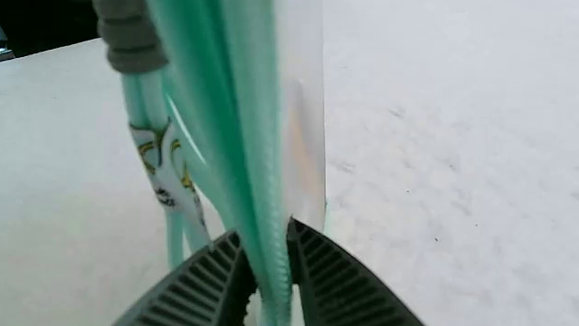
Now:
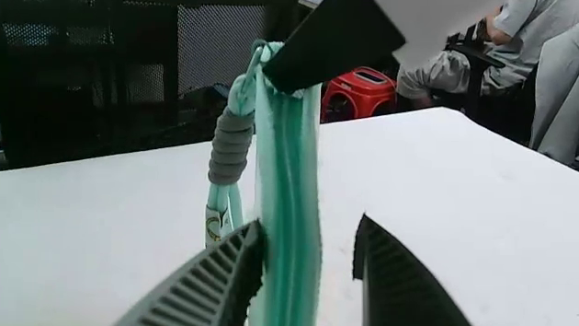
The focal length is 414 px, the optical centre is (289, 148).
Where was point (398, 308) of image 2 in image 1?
on the gripper
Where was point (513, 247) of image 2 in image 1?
out of view
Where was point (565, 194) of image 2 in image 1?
out of view
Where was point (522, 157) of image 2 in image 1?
out of view
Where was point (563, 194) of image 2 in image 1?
out of view
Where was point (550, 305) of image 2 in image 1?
out of view
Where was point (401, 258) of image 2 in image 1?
on the gripper
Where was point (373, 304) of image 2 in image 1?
on the gripper
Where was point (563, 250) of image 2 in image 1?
out of view
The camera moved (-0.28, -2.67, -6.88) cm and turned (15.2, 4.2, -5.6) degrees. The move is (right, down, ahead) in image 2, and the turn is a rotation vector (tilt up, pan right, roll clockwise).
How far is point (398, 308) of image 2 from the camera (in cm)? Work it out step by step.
Same point in image 1: it moves with the camera, so can't triangulate
Estimated depth ≈ 8.9 cm
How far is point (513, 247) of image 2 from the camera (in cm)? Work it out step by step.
Same point in image 1: out of view, so can't triangulate
Estimated depth ≈ 38.3 cm
